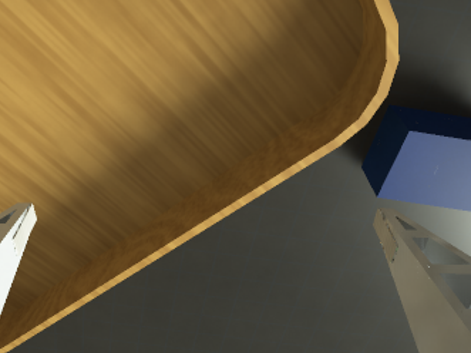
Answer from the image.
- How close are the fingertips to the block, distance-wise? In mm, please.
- 89 millimeters
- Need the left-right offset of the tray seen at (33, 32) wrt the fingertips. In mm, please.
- left by 61 millimeters
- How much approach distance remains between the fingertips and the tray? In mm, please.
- 47 millimeters
